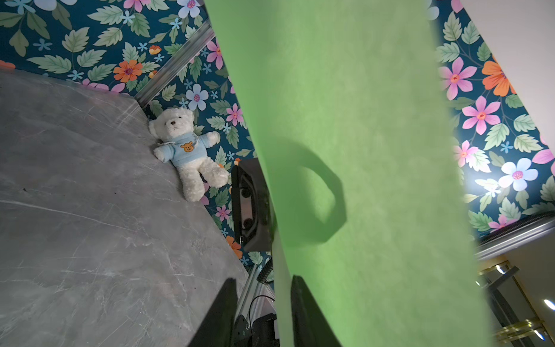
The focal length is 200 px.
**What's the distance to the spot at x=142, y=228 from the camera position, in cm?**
roughly 46.1 cm

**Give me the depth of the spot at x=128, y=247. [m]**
roughly 0.410 m

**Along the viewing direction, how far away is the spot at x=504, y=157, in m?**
roughly 0.604 m

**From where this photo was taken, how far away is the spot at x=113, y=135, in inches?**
roughly 20.5 in

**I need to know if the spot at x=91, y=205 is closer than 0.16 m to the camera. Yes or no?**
no

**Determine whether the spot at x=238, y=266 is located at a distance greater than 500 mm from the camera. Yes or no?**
yes

